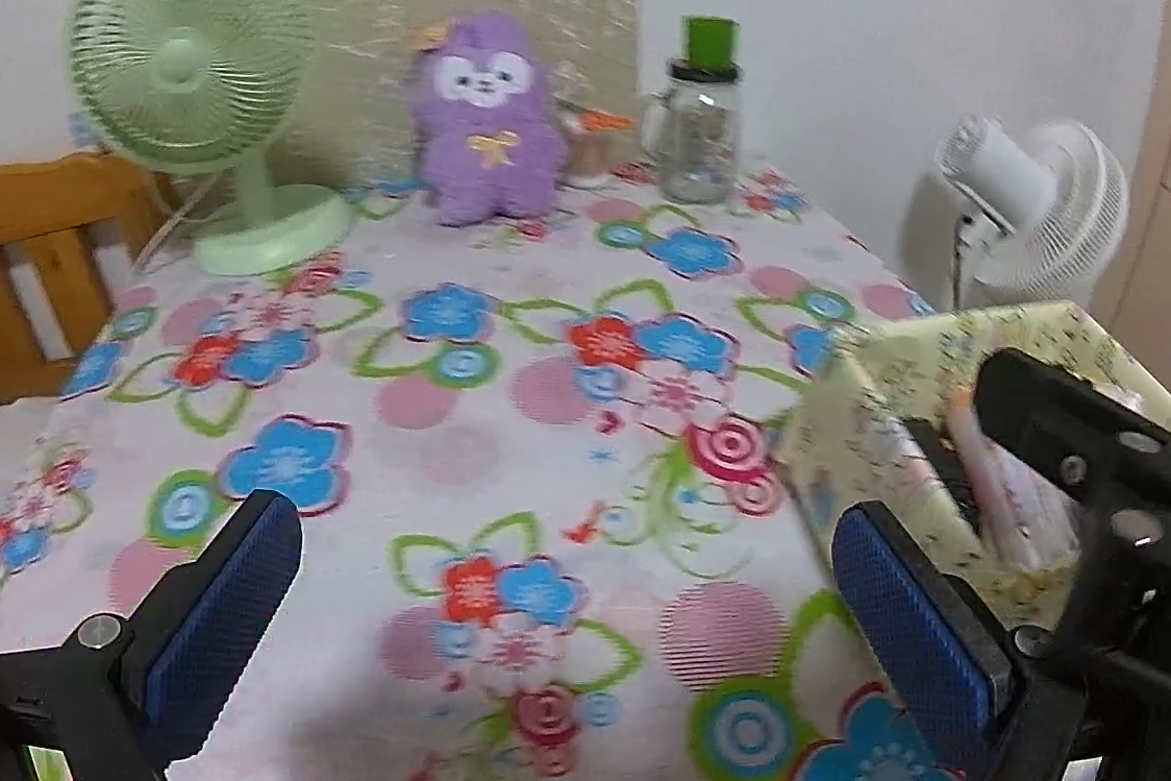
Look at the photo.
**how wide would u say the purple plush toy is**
12.4 cm

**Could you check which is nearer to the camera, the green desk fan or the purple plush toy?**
the green desk fan

